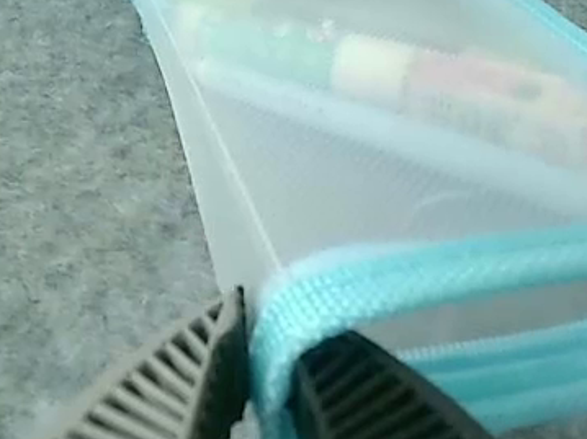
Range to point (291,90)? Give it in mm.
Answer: about 221 millimeters
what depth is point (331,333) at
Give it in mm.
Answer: about 113 millimeters
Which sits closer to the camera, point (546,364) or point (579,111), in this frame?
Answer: point (546,364)
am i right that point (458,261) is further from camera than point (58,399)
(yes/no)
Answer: no
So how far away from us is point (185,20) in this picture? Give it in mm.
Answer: about 239 millimeters
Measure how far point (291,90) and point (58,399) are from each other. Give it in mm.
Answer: about 108 millimeters
